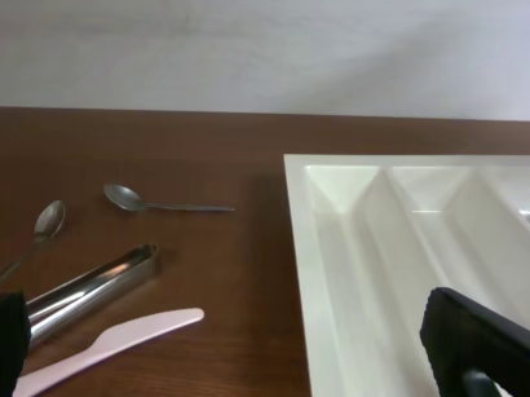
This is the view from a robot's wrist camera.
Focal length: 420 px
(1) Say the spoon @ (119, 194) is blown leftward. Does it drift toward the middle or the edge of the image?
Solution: The edge
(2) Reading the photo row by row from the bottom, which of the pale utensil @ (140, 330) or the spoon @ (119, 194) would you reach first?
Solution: The pale utensil
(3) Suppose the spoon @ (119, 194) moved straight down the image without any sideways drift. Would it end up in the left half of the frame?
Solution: Yes
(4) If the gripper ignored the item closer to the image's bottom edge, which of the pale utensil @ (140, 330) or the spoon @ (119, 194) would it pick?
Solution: The spoon
